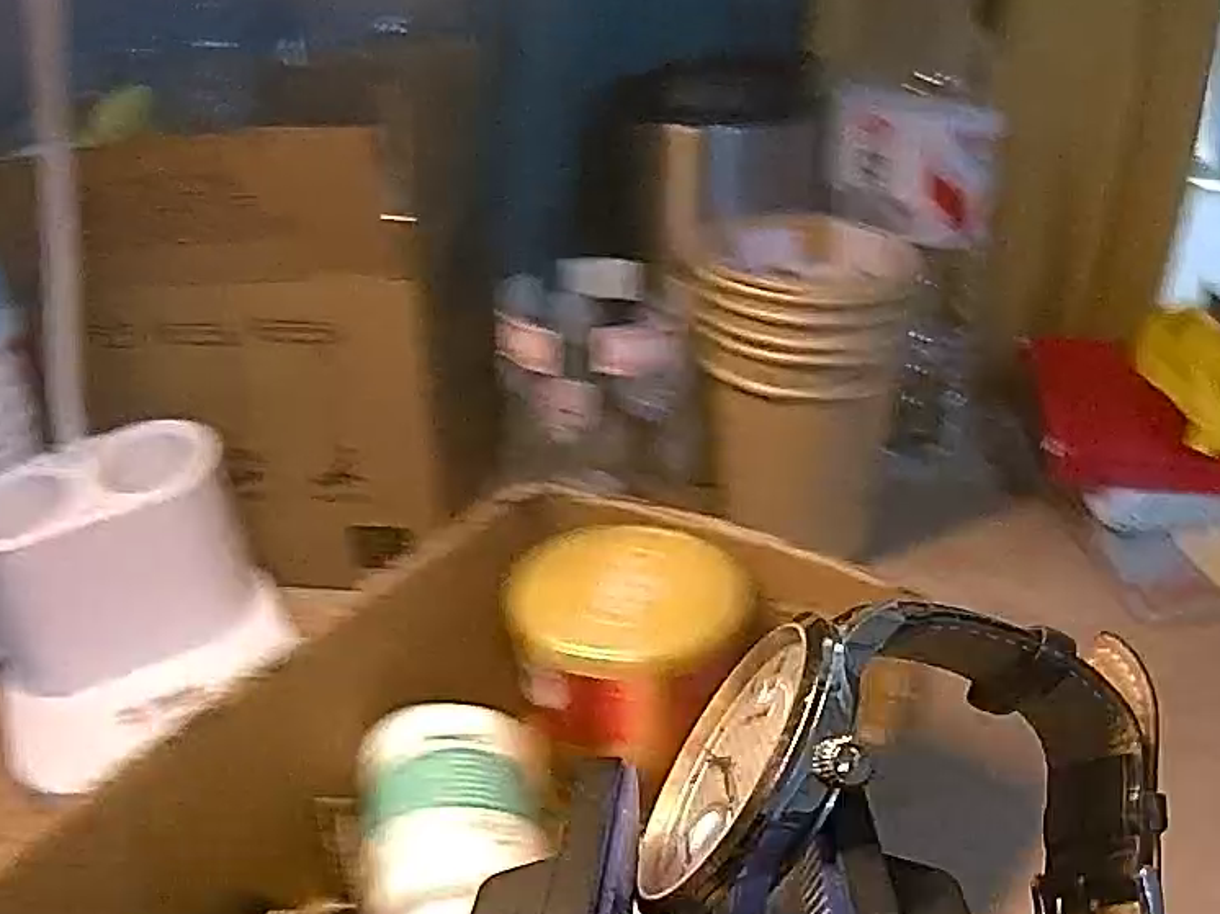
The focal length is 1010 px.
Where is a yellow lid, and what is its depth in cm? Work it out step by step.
Position in the image: (614, 594)
Endpoints: (506, 598), (754, 598)
Apparent span = 754 - 506 = 248 px
True span ≈ 6.1 cm
Distance from the camera = focal length · true span / apparent span = 1010 · 6.1 / 248 = 24.8 cm
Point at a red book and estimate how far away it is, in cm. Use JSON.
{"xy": [1104, 425], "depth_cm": 38.8}
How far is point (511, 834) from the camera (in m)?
0.216
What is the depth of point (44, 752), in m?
0.256
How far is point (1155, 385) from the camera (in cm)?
40.0
